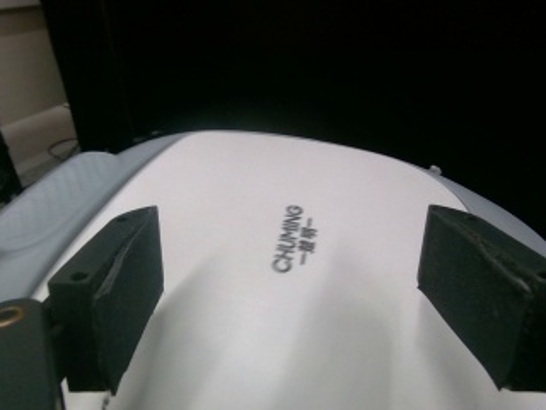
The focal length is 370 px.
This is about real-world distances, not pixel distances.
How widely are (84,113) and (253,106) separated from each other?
0.71 meters

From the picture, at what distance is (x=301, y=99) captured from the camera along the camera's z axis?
128.3cm

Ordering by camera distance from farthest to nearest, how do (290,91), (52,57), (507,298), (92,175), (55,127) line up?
1. (55,127)
2. (52,57)
3. (290,91)
4. (92,175)
5. (507,298)

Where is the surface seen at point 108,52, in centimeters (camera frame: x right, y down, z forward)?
(-64.4, -59.7, 141.0)

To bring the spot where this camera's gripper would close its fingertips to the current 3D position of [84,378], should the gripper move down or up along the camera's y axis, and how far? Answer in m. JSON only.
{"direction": "down", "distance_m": 0.025}

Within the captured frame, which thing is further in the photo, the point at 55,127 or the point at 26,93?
the point at 55,127

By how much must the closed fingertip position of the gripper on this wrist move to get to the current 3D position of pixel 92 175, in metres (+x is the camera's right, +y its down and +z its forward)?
(-0.083, -0.021, 0.045)

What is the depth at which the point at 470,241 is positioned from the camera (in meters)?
0.08

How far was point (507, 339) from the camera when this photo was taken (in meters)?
0.07

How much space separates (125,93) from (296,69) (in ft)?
2.67

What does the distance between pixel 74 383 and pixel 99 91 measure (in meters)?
1.63

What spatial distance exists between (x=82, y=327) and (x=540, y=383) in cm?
8.6

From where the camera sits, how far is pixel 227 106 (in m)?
1.46

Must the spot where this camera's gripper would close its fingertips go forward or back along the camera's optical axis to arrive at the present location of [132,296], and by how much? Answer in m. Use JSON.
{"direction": "back", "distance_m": 0.034}

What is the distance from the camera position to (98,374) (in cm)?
6.7

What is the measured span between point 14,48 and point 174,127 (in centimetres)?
70.4

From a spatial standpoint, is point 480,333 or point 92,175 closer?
point 480,333

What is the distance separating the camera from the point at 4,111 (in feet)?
4.96

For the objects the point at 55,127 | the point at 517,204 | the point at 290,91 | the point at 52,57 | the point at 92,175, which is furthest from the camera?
the point at 55,127

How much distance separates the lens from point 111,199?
0.509ft

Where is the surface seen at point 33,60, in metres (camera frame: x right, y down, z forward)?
(-1.034, -0.622, 1.535)

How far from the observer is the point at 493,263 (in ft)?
0.25

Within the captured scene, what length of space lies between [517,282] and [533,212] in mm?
1219

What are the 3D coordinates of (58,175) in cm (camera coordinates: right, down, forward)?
(-9.1, -1.3, 15.2)

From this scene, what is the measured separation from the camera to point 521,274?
70mm

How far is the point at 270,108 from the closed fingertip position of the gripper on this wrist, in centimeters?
130.5

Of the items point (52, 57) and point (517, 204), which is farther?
point (52, 57)
